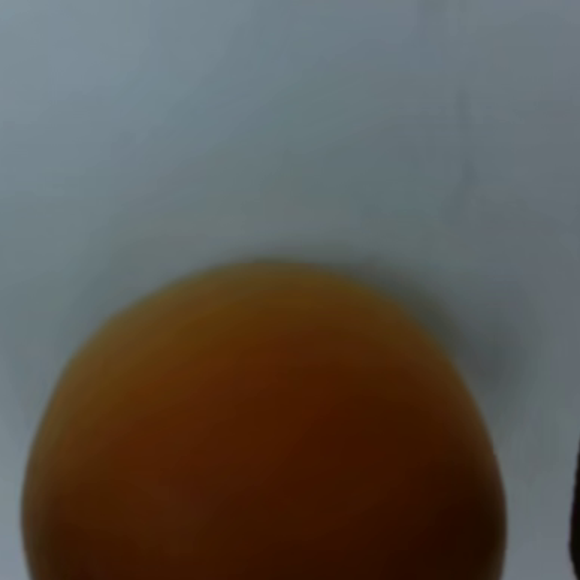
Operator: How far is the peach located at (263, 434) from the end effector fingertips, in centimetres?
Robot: 0.7 centimetres
